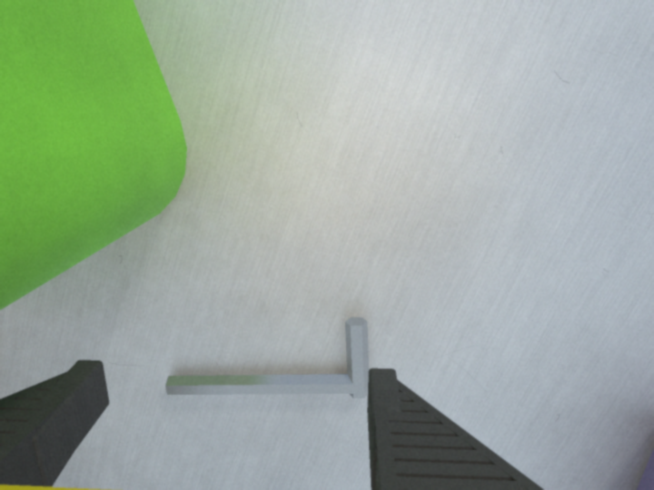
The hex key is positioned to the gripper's right.
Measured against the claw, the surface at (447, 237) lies right.
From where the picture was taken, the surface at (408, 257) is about 6.1 inches away.
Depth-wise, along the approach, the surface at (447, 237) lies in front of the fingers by 1.5 inches.
